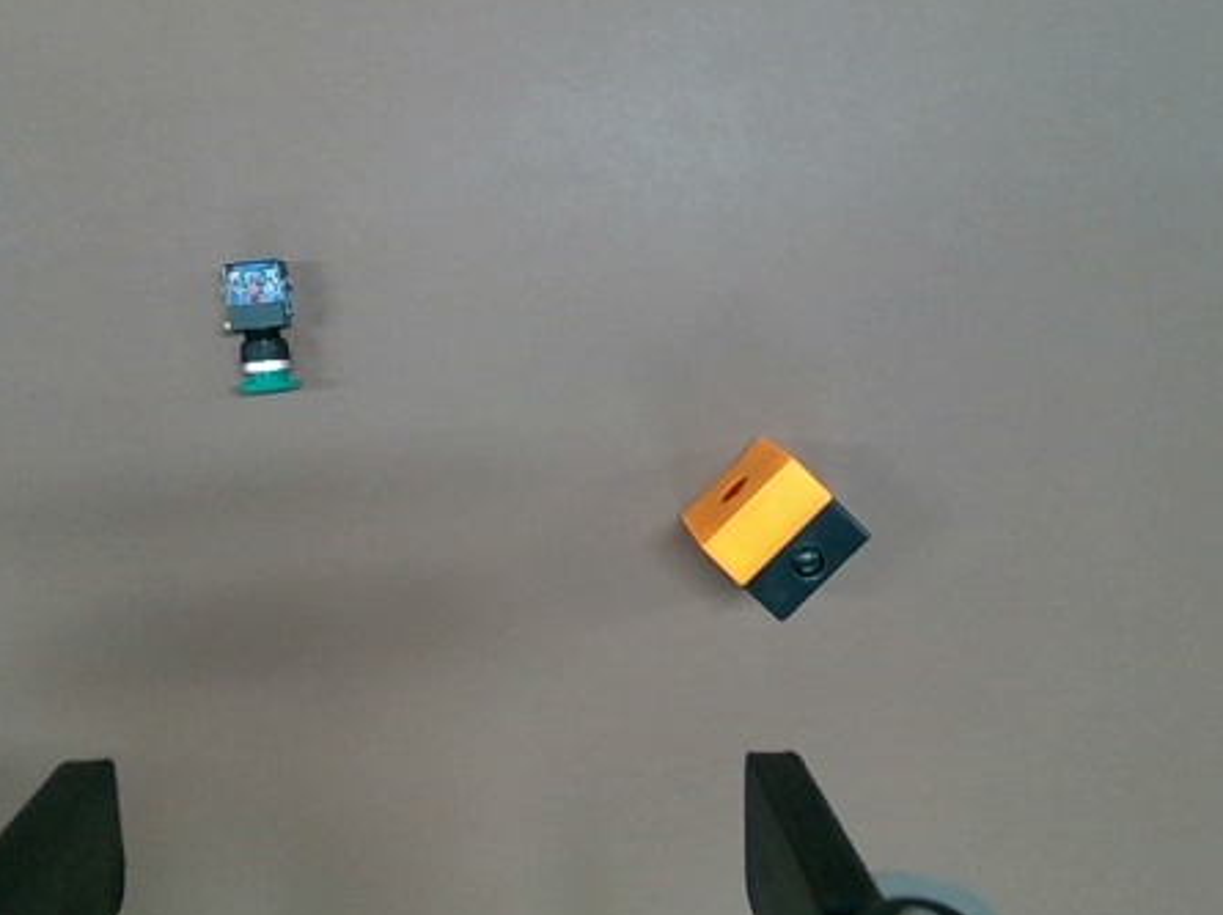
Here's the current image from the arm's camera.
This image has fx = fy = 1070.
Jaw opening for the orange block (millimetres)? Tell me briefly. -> Around 72 mm across.
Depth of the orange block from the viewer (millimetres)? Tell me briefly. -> 594 mm or so.
